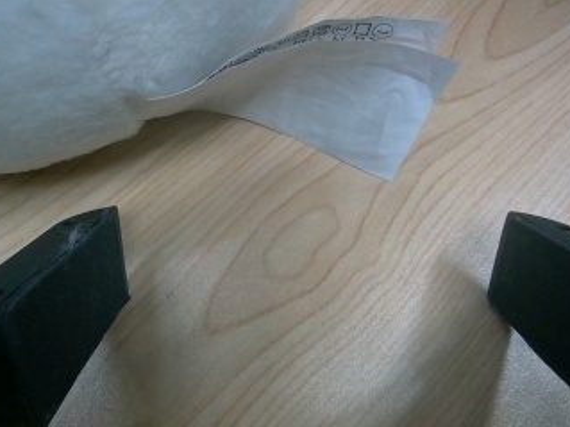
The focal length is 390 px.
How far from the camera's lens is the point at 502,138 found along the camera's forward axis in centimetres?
12.1

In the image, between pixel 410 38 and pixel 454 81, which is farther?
pixel 454 81

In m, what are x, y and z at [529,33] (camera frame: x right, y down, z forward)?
(0.087, -0.064, 0.140)

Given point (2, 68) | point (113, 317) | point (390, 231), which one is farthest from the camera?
point (390, 231)

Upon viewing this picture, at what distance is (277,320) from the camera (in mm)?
95

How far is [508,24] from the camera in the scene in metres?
0.142

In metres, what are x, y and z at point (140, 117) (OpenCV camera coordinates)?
(-0.034, -0.023, 0.090)

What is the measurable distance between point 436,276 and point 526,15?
110 millimetres

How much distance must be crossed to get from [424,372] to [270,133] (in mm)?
77

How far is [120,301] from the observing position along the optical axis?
92 millimetres

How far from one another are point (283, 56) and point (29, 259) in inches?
2.79

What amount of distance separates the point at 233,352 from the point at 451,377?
0.051 metres

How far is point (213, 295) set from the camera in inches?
3.82

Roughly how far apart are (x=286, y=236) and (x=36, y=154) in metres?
0.062

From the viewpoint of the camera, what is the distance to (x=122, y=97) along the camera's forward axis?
0.258 ft

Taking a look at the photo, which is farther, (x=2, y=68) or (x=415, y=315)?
(x=415, y=315)

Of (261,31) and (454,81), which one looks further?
(454,81)

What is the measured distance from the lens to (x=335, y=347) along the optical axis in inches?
3.67

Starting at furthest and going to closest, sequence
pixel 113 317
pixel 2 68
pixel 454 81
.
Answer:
1. pixel 454 81
2. pixel 113 317
3. pixel 2 68

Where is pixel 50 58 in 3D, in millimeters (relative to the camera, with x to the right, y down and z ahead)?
(-41, -28, 67)

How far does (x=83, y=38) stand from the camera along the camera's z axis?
67 mm

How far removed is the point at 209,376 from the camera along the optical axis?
89 mm

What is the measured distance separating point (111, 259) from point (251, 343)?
3.8cm
